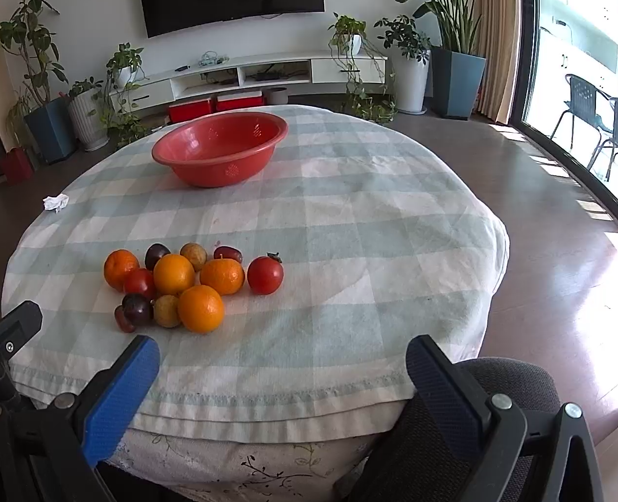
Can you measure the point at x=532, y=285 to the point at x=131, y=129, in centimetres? 253.7 cm.
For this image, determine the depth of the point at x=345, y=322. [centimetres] 23.1 cm.
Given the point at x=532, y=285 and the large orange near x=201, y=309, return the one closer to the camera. The large orange near x=201, y=309.
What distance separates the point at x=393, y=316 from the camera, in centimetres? 23.6 cm.
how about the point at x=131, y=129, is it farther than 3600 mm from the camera No.
